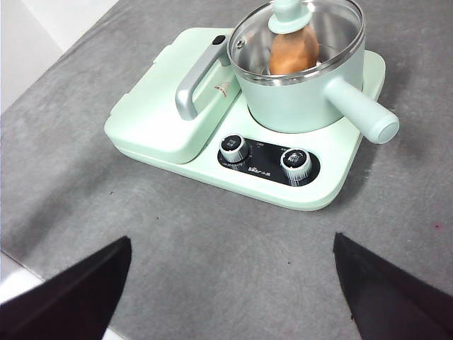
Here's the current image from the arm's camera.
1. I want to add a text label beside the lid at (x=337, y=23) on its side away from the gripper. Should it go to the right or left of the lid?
Right
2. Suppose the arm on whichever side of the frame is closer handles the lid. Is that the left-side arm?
No
